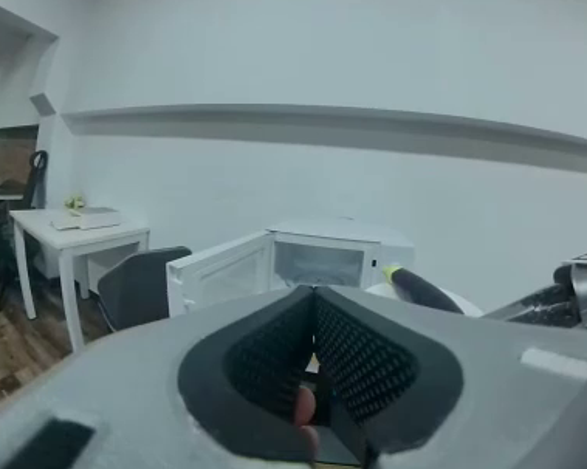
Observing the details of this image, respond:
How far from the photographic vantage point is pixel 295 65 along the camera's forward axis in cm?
88.0

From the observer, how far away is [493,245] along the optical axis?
1014 mm

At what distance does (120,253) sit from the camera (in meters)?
1.50

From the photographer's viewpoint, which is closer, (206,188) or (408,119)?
(408,119)

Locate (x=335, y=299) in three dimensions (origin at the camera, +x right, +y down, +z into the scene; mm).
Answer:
(18, 29, 102)

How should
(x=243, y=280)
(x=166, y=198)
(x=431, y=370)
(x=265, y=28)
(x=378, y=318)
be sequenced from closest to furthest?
(x=431, y=370) → (x=378, y=318) → (x=243, y=280) → (x=265, y=28) → (x=166, y=198)

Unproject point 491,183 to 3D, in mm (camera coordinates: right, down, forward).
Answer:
(1028, -214, 955)

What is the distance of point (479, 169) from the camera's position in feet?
3.14

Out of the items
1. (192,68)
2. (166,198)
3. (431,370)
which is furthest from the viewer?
(166,198)

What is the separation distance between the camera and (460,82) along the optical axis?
2.439 feet

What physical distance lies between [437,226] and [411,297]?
3.226ft

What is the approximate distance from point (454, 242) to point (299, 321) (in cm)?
124.6

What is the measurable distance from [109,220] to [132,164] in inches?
15.19

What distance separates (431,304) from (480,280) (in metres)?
1.20

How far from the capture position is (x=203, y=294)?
50.3cm

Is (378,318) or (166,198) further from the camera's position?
(166,198)

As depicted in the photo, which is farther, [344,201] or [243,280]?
[344,201]

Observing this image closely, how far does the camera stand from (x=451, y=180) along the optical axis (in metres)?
1.00

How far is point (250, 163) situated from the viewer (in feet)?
3.86

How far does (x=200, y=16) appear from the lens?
91.2 cm

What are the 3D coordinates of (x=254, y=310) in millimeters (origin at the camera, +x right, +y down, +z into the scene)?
(-15, 30, 95)

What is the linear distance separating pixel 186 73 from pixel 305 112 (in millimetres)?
689

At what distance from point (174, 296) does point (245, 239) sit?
0.803 feet
